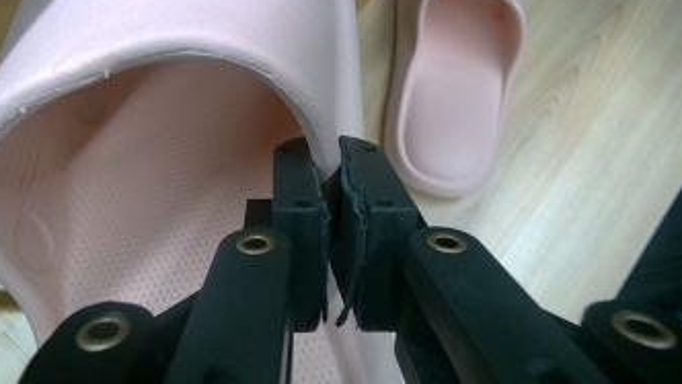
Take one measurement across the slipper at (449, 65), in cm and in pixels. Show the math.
Real size ≈ 9.0 cm
Edge pixels: (395, 60), (510, 71)
Size in pixels = √((510 − 395)² + (71 − 60)²) = 116 px
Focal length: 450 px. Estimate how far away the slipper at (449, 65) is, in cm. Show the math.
Distance = focal length × real size ÷ size in pixels = 450 × 9.0 ÷ 116 = 34.9 cm
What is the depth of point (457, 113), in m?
0.347
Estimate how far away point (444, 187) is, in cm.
33.6
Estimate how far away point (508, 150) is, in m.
0.369
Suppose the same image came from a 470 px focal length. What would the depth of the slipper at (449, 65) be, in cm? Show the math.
Distance = focal length × real size ÷ size in pixels = 470 × 9.0 ÷ 116 = 36.5 cm
